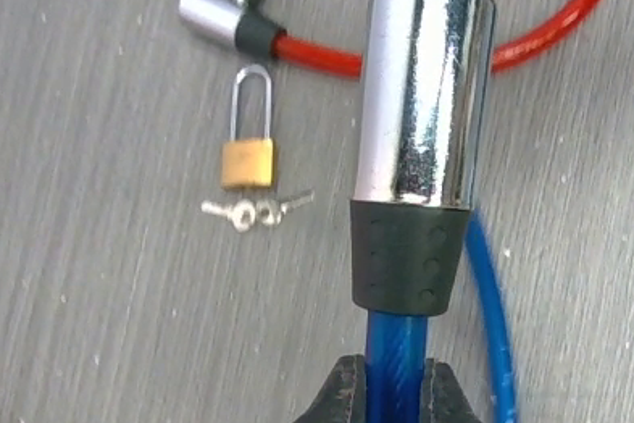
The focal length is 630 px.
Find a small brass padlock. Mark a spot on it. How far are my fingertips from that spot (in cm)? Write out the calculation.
Where the fingertips would meet: at (387, 373), depth ≈ 14.9 cm
Small brass padlock: at (247, 160), depth ≈ 34.7 cm
Forward = object depth - fingertip depth = 34.7 - 14.9 = 19.8 cm
Right of the fingertips ≈ -8.0 cm
Down from the fingertips ≈ -9.4 cm
Straight-line distance = sqrt(forward^2 + right^2 + down^2) = sqrt(19.8^2 + (-8.0)^2 + (-9.4)^2) = 23.3 cm
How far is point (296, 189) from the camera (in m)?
0.355
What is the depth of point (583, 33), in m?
0.341
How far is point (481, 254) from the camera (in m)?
0.334
